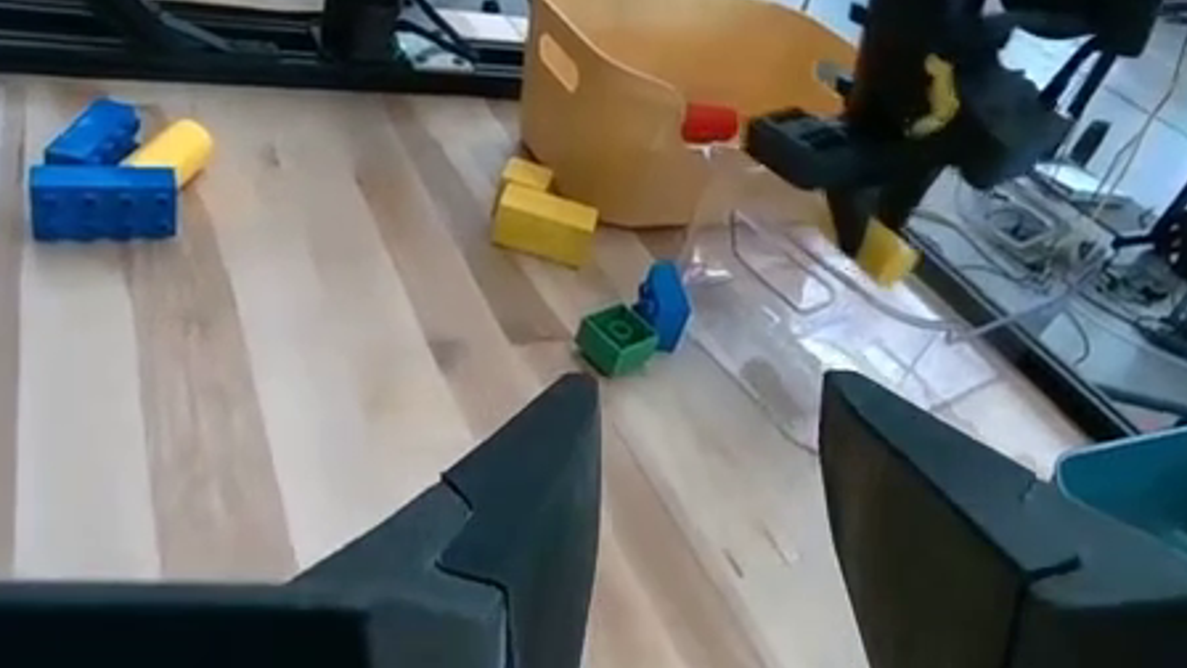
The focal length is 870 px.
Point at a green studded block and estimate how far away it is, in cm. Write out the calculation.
Pixel: (616, 335)
Edge pixels: (591, 315), (640, 364)
Apparent size = √((640 − 591)² + (364 − 315)²) = 69 px
Physical size ≈ 3.9 cm
Depth = focal length × physical size / apparent size = 870 × 3.9 / 69 = 49.2 cm
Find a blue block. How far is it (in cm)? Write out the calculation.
Pixel: (91, 202)
Edge pixels: (103, 168), (103, 239)
Apparent size = 239 − 168 = 71 px
Physical size ≈ 3.8 cm
Depth = focal length × physical size / apparent size = 870 × 3.8 / 71 = 46.6 cm
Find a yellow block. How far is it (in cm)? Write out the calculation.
Pixel: (544, 223)
Edge pixels: (497, 211), (591, 239)
Apparent size = √((591 − 497)² + (239 − 211)²) = 98 px
Physical size ≈ 6.1 cm
Depth = focal length × physical size / apparent size = 870 × 6.1 / 98 = 54.2 cm
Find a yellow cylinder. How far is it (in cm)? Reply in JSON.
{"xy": [178, 152], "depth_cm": 48.6}
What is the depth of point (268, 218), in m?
0.502
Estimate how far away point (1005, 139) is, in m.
0.417
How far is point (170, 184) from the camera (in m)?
0.443
